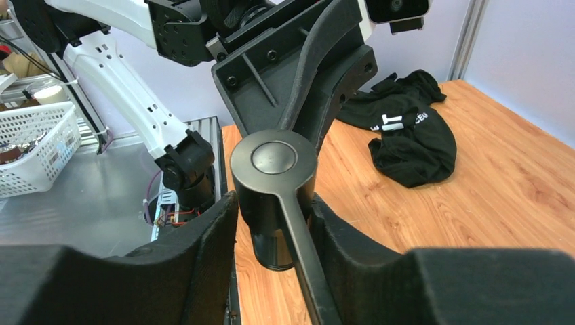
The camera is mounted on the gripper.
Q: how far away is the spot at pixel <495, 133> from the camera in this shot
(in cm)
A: 65.1
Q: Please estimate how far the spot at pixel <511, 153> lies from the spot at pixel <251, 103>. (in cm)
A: 65.1
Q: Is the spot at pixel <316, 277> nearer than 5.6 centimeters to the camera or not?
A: nope
